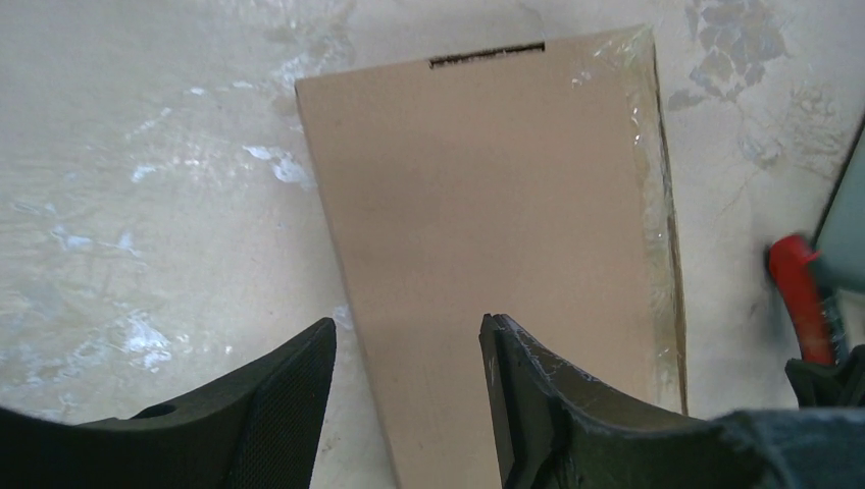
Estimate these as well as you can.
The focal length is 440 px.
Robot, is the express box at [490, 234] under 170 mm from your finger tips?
Yes
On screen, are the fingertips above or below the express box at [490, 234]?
Below
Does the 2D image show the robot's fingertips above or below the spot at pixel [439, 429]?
Above
